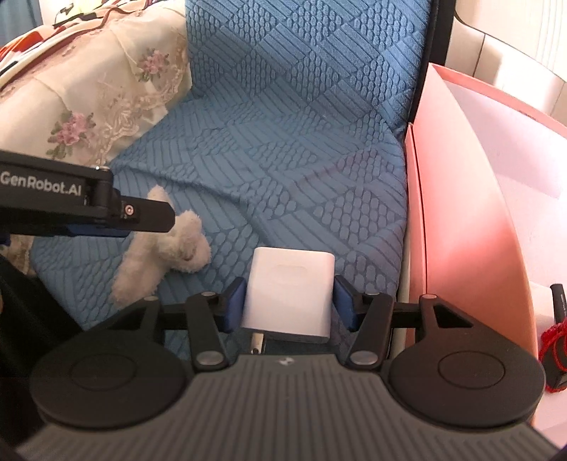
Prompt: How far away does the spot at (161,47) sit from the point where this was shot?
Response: 31.2 centimetres

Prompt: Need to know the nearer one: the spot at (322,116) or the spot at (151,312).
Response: the spot at (151,312)

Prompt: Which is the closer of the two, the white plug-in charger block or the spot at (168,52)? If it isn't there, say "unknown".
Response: the white plug-in charger block

